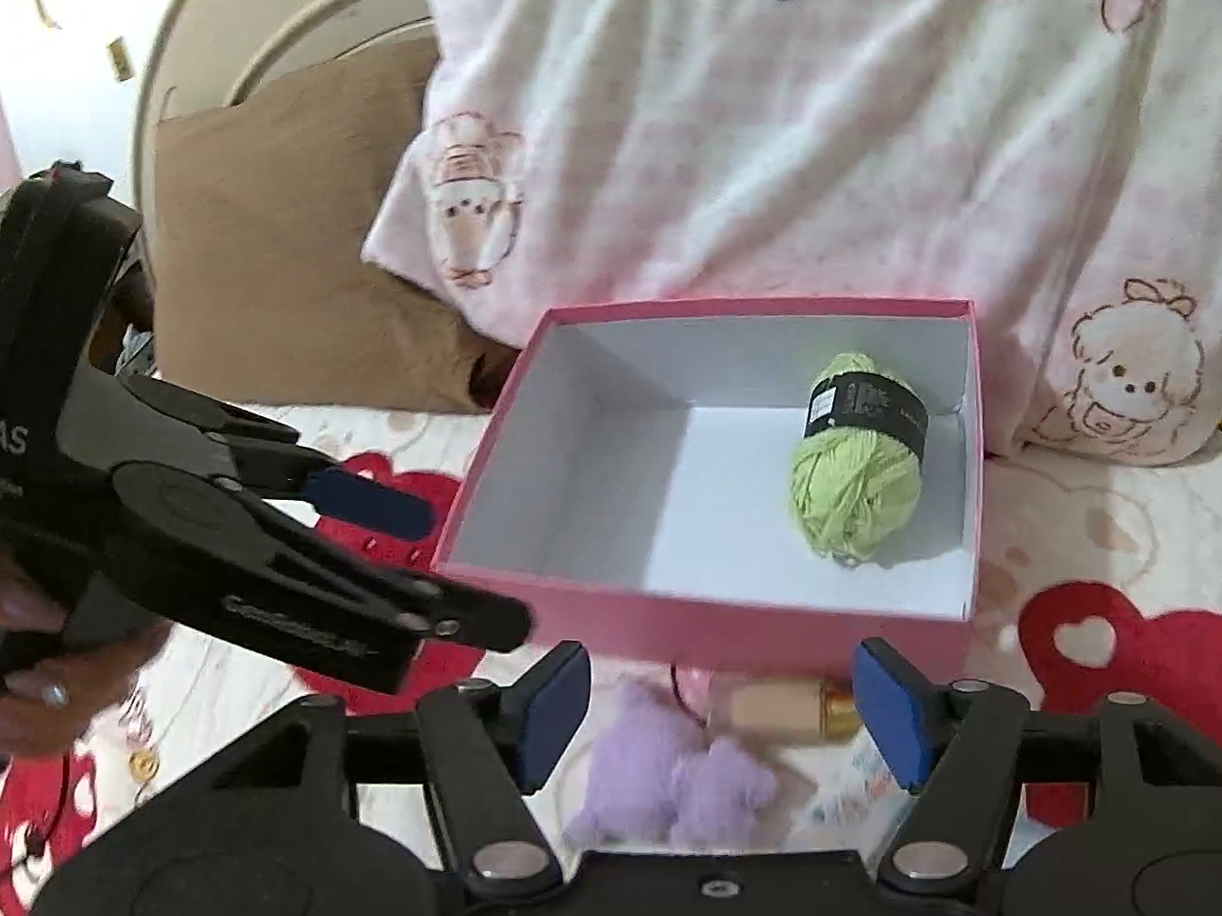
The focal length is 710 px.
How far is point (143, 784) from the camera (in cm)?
40.5
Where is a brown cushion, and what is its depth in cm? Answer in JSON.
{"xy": [271, 309], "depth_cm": 60.4}
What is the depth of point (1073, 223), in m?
0.349
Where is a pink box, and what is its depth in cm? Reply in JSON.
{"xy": [626, 482], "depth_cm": 50.6}
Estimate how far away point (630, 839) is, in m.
0.347
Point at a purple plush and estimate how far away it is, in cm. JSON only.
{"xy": [652, 786], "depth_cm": 34.5}
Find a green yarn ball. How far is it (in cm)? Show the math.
Pixel: (853, 494)
Endpoints: (848, 563), (861, 428)
Span in pixels = √((861 - 848)² + (563 - 428)²) = 136 px
Actual span ≈ 8.0 cm
Distance = focal length · actual span / span in pixels = 710 · 8.0 / 136 = 41.8 cm
